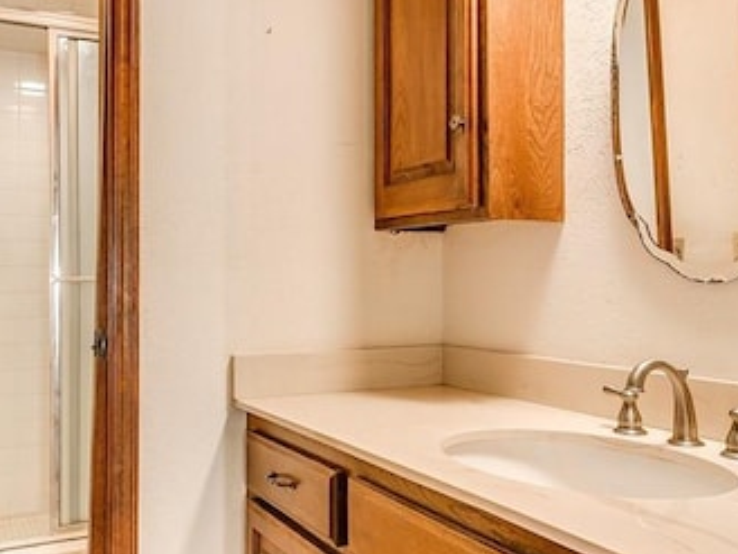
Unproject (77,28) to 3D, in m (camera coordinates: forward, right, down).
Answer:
(2.81, -1.10, -0.94)

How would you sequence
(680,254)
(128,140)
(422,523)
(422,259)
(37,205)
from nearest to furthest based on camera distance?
(422,523)
(680,254)
(128,140)
(422,259)
(37,205)

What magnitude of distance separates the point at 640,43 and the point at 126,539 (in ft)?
4.97

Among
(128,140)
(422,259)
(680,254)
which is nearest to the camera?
(680,254)

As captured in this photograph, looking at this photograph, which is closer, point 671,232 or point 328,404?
point 671,232

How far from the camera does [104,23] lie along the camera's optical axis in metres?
1.70

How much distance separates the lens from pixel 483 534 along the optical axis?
1023 mm

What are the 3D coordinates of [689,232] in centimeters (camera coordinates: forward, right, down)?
(140, 59, -8)

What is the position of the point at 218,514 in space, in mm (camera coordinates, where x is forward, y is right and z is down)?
(1822, -359, 564)

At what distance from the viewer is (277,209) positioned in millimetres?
1883

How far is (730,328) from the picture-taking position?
4.39ft

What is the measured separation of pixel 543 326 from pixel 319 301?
0.56 m

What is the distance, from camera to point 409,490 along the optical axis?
1.19 metres

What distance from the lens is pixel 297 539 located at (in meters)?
1.55

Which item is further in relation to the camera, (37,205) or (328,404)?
(37,205)

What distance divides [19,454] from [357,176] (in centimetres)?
191

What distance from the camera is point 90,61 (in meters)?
2.83

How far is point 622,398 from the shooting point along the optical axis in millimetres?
1399

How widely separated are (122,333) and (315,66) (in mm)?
816

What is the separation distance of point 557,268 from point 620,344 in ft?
0.77

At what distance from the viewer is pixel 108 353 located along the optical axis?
171cm

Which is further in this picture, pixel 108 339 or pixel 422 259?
pixel 422 259

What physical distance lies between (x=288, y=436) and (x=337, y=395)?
0.26 m
